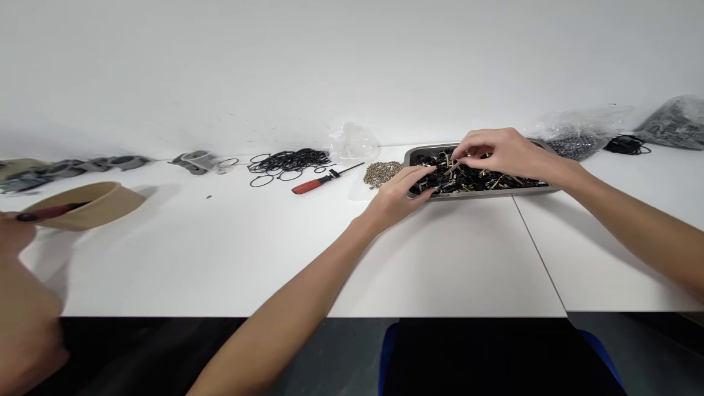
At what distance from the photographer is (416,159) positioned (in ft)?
1.400

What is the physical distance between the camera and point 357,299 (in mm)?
267

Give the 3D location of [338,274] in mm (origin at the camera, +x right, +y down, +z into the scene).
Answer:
(-14, 124, 265)

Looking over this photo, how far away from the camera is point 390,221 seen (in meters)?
0.275

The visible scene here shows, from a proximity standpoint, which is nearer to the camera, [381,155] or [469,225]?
[469,225]

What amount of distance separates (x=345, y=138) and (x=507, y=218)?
0.450 m

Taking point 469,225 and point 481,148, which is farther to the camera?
point 469,225

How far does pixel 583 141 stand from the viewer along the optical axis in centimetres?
23.9

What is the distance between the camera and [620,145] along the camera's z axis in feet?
0.762

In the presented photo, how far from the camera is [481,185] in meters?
0.286

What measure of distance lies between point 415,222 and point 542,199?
0.242m

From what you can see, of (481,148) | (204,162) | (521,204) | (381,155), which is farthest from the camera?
(204,162)

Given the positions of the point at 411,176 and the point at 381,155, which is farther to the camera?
the point at 381,155

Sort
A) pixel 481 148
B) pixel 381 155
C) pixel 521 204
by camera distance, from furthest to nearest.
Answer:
pixel 381 155
pixel 521 204
pixel 481 148

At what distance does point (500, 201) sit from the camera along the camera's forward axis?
277mm

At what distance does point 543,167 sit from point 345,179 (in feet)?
1.306

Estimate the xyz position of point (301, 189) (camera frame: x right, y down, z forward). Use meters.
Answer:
(-0.100, -0.024, 0.491)

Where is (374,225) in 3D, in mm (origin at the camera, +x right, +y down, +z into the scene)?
(29, 50, 271)

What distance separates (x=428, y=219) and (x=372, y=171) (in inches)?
8.97

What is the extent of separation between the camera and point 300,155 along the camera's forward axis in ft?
2.110

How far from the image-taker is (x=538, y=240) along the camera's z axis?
0.681ft

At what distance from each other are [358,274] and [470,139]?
0.288 meters

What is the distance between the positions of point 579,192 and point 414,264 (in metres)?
0.237
